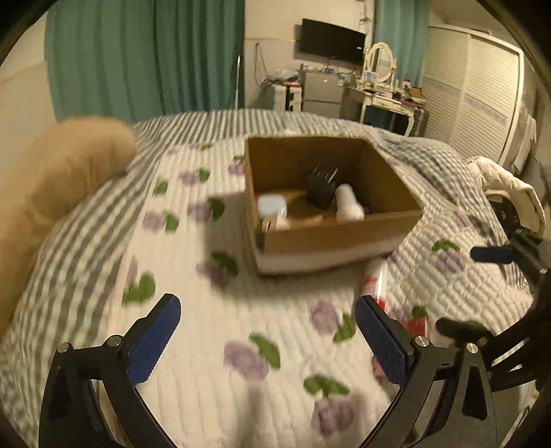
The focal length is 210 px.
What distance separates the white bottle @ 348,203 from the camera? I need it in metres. ~0.286 m
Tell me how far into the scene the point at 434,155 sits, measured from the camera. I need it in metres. ~0.319 m
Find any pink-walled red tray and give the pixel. Pink-walled red tray not visible
